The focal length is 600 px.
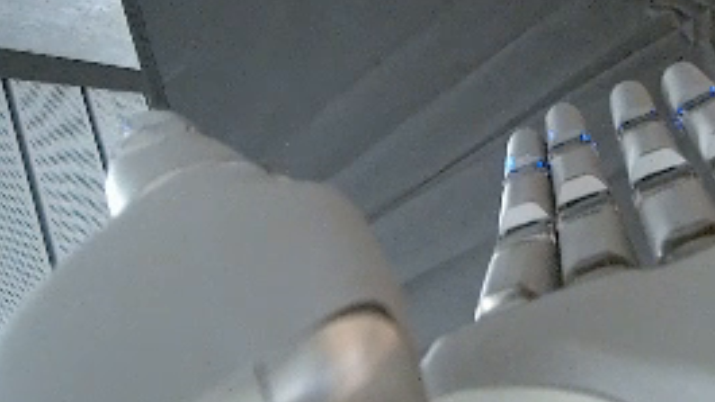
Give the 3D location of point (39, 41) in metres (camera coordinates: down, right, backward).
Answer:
(-0.391, -0.782, -1.770)

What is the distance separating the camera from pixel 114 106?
6.423ft

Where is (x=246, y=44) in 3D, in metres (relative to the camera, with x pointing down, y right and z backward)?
(-0.223, -0.158, -0.969)

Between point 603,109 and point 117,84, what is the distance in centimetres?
165.9

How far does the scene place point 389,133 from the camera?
0.824 meters

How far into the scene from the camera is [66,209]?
5.703ft

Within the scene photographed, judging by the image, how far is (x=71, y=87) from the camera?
1.870 m

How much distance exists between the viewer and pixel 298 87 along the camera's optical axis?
0.912m

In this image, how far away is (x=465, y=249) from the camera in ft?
2.501

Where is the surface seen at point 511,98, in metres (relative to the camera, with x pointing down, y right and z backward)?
(-0.117, 0.192, -0.721)

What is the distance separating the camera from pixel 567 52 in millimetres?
677

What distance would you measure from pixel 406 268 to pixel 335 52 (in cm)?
29.8

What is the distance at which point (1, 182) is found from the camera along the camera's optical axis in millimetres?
1643

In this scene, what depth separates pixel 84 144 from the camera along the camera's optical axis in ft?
6.039
